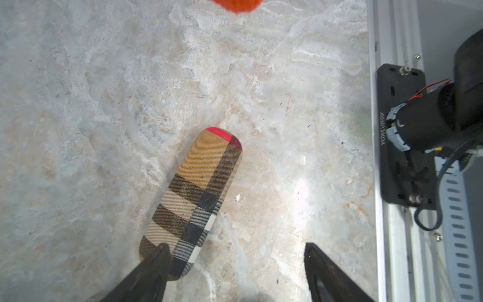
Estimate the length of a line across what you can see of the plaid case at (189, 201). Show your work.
Real span ≈ 6.0 cm
Opposite edges: (166, 190), (216, 215)
Span in the image = √((216 − 166)² + (215 − 190)²) = 56 px
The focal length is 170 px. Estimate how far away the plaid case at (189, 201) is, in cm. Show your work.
Depth = focal length × real span ÷ span in the image = 170 × 6.0 ÷ 56 = 18.2 cm
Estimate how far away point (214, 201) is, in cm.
18.6
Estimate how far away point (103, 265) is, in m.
0.19
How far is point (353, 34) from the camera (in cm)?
28.6
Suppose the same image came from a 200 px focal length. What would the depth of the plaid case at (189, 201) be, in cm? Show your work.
Depth = focal length × real span ÷ span in the image = 200 × 6.0 ÷ 56 = 21.4 cm
